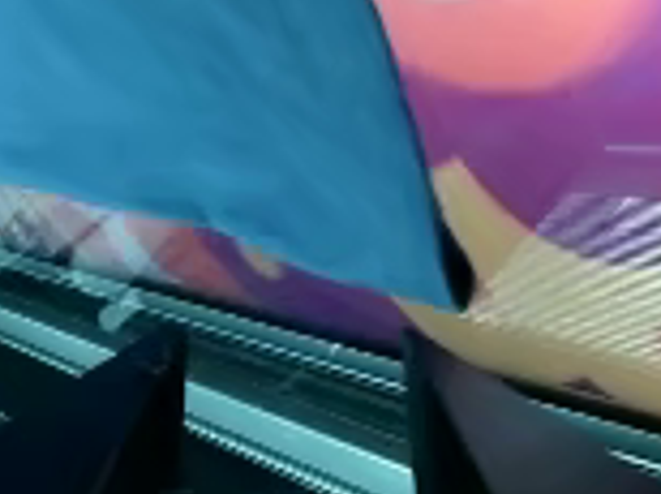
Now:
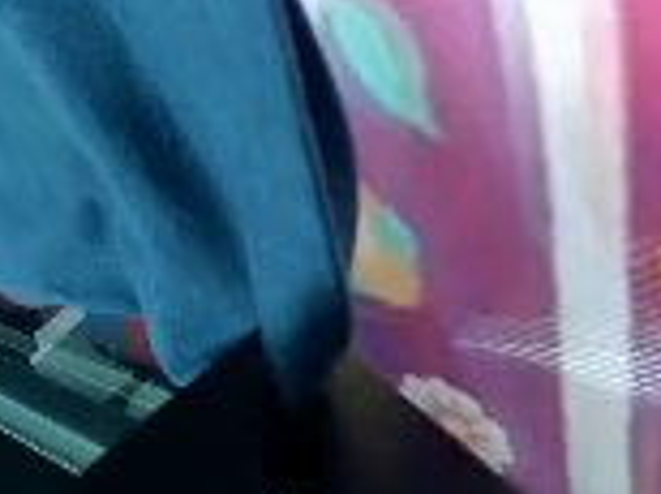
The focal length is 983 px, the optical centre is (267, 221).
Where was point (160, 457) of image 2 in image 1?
on the gripper
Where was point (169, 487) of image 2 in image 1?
on the gripper
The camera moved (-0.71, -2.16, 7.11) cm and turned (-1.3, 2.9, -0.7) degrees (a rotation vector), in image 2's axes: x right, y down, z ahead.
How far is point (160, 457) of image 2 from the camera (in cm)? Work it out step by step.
Same point in image 1: it moves with the camera, so can't triangulate
Depth ≈ 11.3 cm
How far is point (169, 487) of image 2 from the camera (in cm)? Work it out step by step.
Same point in image 1: it moves with the camera, so can't triangulate
Depth ≈ 10.6 cm
